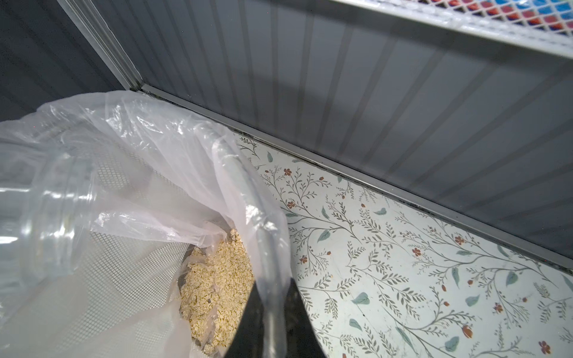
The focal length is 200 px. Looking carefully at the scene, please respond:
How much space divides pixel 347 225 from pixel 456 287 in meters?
0.21

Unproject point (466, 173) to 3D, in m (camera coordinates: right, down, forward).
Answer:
(0.329, -0.004, 0.347)

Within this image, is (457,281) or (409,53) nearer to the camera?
(409,53)

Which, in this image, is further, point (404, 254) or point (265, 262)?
point (404, 254)

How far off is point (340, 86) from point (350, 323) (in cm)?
37.8

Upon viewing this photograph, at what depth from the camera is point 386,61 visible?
271 millimetres

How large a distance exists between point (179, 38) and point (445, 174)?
584 mm

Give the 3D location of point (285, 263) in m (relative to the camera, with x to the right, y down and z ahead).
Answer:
(0.003, 0.034, 0.083)

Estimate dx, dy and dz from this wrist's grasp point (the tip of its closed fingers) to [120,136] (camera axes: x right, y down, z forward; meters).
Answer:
(-0.120, -0.079, 0.057)

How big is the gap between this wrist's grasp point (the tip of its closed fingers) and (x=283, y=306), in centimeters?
1.8

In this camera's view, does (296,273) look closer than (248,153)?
Yes

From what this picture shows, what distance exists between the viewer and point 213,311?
316 mm

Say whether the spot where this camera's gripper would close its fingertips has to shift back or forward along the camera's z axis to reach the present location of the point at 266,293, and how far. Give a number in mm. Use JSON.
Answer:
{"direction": "back", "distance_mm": 17}

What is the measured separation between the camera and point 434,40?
0.755 feet

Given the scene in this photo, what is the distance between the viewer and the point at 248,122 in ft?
1.77

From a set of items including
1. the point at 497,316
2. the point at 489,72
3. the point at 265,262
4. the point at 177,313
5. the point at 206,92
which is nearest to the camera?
the point at 265,262

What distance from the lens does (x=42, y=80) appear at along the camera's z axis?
1.500 ft

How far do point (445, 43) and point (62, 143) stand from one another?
0.38m

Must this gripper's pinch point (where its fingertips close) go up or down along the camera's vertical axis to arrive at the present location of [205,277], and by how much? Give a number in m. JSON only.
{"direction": "down", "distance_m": 0.110}

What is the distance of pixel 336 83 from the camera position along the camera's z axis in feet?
1.09

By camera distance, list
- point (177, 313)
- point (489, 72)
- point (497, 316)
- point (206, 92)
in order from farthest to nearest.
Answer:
point (206, 92)
point (497, 316)
point (177, 313)
point (489, 72)

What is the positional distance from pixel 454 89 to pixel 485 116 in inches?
2.20

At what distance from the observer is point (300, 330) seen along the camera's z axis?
2.52 inches

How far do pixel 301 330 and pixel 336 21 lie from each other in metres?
0.32

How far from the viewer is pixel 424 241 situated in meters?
0.41

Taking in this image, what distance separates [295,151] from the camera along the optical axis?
50.2cm

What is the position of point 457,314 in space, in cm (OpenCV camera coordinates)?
(31.7, 22.7, 35.2)
